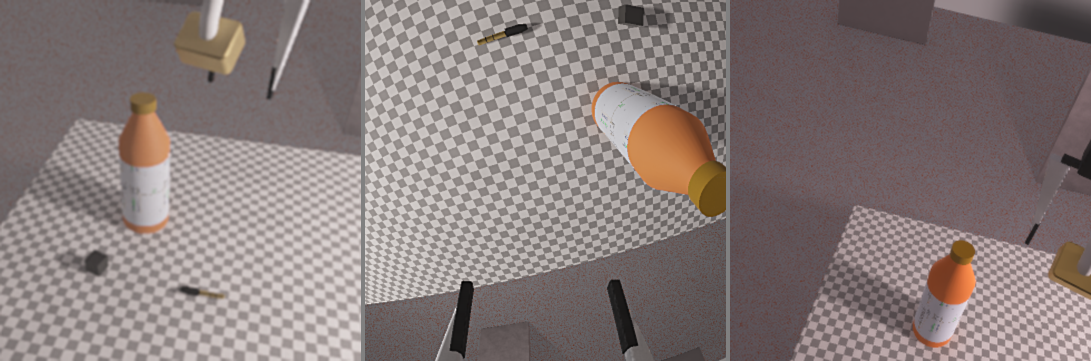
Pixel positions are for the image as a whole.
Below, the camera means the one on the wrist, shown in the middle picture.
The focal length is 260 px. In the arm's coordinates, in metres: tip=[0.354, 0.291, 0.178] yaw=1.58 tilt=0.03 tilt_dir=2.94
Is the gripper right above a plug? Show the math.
Plug: at (501, 34)
Where the gripper would land: (528, 134)
Error right in the picture ≈ -0.029 m
Error up in the picture ≈ 0.112 m
Picture right, in the arm's axes = (cos(yaw), sin(yaw)) = (cos(1.58), sin(1.58)) = (-0.009, 1.000)
Picture up, in the arm's axes = (-sin(yaw), cos(yaw)) = (-1.000, -0.009)
Move = error right · picture right + error up · picture up = -0.029 · (-0.009, 1.000) + 0.112 · (-1.000, -0.009) = (-0.112, -0.030) m
New position = tip + move = (0.354, 0.291) + (-0.112, -0.030) = (0.242, 0.261) m
Distance to move = √((-0.112)² + (-0.030)²) = 0.116 m
Lined up (within 0.02 m)? 0.116 ≥ 0.02, so no
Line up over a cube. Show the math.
Cube: at (630, 15)
Where the gripper would land: (528, 134)
Error right in the picture ≈ 0.096 m
Error up in the picture ≈ 0.142 m
Picture right, in the arm's axes = (cos(yaw), sin(yaw)) = (cos(1.58), sin(1.58)) = (-0.009, 1.000)
Picture up, in the arm's axes = (-sin(yaw), cos(yaw)) = (-1.000, -0.009)
Move = error right · picture right + error up · picture up = 0.096 · (-0.009, 1.000) + 0.142 · (-1.000, -0.009) = (-0.143, 0.095) m
New position = tip + move = (0.354, 0.291) + (-0.143, 0.095) = (0.211, 0.386) m
Distance to move = √((-0.143)² + 0.095²) = 0.172 m
Lined up to begin with (within 0.02 m)? 0.172 ≥ 0.02, so no
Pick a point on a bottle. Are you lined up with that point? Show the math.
Bottle: at (665, 146)
Where the gripper would land: (528, 134)
Error right in the picture ≈ 0.079 m
Error up in the picture ≈ 0.047 m, ignoring height (the point only appears below the landing spot because of the viewpoint)
Picture right, in the arm's axes = (cos(yaw), sin(yaw)) = (cos(1.58), sin(1.58)) = (-0.009, 1.000)
Picture up, in the arm's axes = (-sin(yaw), cos(yaw)) = (-1.000, -0.009)
Move = error right · picture right + error up · picture up = 0.079 · (-0.009, 1.000) + 0.047 · (-1.000, -0.009) = (-0.048, 0.079) m
New position = tip + move = (0.354, 0.291) + (-0.048, 0.079) = (0.306, 0.370) m
Distance to move = √((-0.048)² + 0.079²) = 0.092 m
Lined up (within 0.02 m)? 0.092 ≥ 0.02, so no
